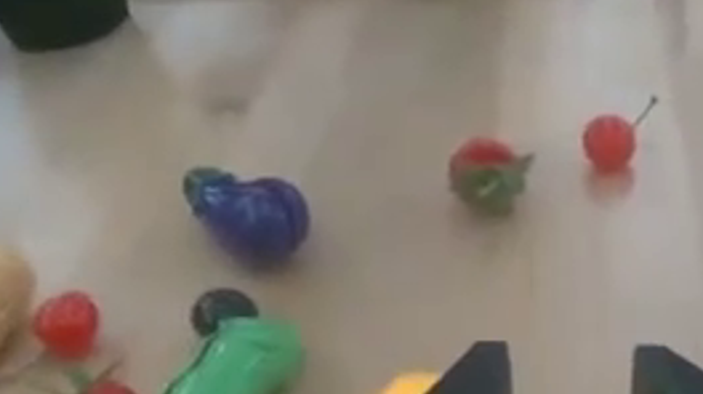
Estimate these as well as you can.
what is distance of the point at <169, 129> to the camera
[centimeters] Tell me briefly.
The point at <169, 129> appears at a camera distance of 51.3cm.

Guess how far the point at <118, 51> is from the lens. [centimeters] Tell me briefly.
Seen from the camera, the point at <118, 51> lies at a depth of 61.3cm.

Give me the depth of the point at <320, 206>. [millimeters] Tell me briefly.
The point at <320, 206> appears at a camera distance of 427mm.

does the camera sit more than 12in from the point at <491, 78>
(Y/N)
Y

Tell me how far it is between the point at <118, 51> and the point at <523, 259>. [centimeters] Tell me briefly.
The actual distance between the point at <118, 51> and the point at <523, 259> is close to 35.5cm.

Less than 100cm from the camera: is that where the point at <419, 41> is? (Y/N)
Y

